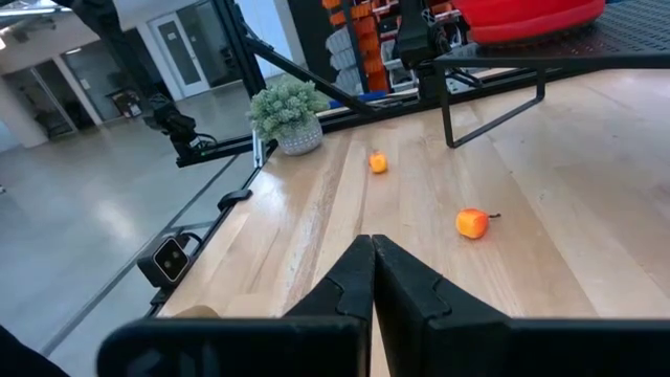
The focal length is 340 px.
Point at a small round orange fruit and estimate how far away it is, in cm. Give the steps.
Pixel: (471, 219)
Edges: (457, 219), (487, 227)
Size in pixels = √((487 - 457)² + (227 - 219)²) = 31 px
Physical size ≈ 3.0 cm
Distance = focal length · physical size / size in pixels = 340 · 3.0 / 31 = 32.9 cm
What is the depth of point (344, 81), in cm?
292.1
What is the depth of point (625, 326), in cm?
3.4
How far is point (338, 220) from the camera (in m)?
0.442
